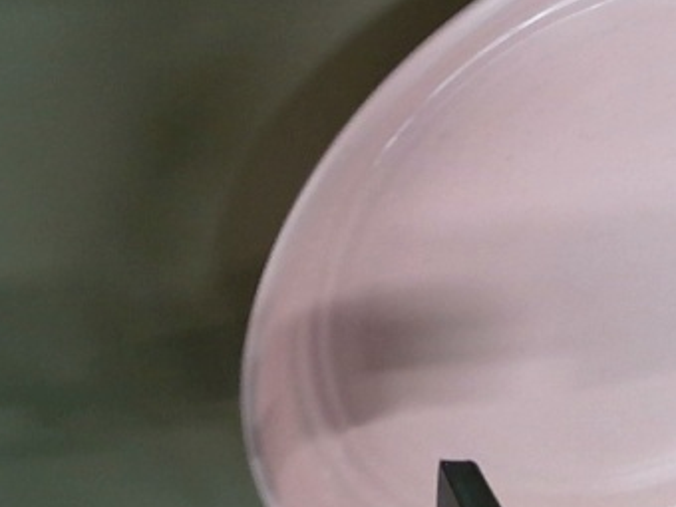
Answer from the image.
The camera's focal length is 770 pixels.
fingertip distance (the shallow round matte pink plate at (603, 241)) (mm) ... 100
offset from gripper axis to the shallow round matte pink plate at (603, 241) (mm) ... right by 87, up by 49
